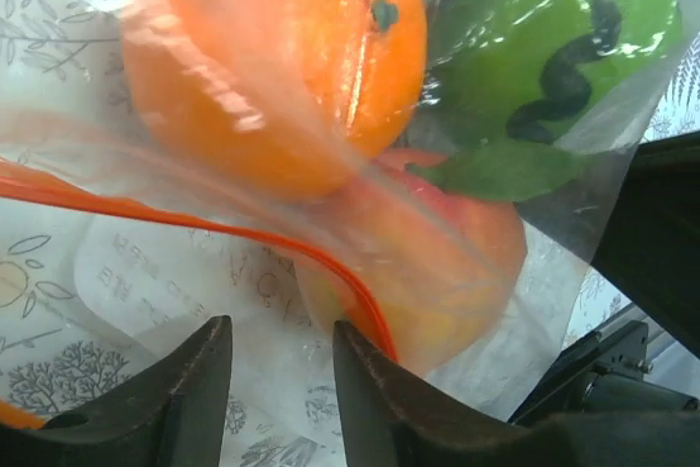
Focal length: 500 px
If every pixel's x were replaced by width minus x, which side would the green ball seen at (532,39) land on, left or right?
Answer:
left
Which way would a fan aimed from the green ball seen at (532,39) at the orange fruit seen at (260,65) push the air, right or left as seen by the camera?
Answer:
left
